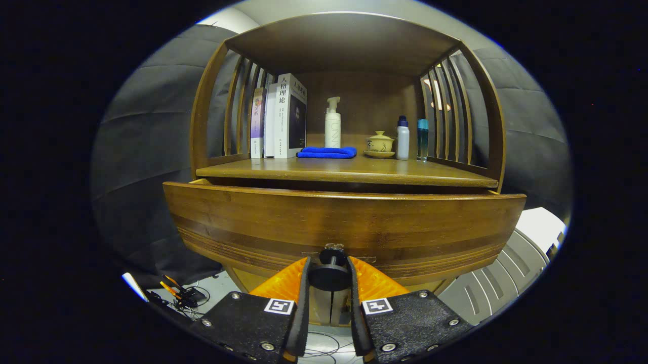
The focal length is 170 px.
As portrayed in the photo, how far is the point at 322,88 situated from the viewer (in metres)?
0.478

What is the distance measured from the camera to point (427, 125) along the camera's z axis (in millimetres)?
385

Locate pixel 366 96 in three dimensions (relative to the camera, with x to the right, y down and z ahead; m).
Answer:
(0.128, -0.356, 0.469)

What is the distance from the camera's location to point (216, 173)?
236mm

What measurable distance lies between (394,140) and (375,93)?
22.6 centimetres

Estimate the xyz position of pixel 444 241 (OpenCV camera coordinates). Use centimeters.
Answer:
(11.8, 6.2, 13.0)

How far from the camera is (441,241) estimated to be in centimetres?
13.0

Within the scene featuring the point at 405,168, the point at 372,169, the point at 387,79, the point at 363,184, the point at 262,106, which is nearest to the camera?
the point at 363,184

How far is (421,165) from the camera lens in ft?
1.046

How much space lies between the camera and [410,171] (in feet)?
0.740

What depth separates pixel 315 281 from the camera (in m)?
0.111

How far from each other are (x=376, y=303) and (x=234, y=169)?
10.65 inches

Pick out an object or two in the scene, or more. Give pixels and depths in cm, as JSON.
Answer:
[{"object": "countertop", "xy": [350, 172], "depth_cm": 20.7}, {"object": "small lidded teacup", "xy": [380, 144], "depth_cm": 40.3}, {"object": "round dark knob", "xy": [330, 273], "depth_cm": 10.9}, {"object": "white pump bottle", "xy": [333, 124], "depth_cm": 42.3}, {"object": "folded blue cloth", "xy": [327, 152], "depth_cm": 39.6}]

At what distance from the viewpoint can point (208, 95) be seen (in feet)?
0.678

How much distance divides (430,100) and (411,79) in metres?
0.136

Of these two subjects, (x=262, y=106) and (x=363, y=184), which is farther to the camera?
(x=262, y=106)

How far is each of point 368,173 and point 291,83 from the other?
13.97 inches

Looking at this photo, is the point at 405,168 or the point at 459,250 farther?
the point at 405,168
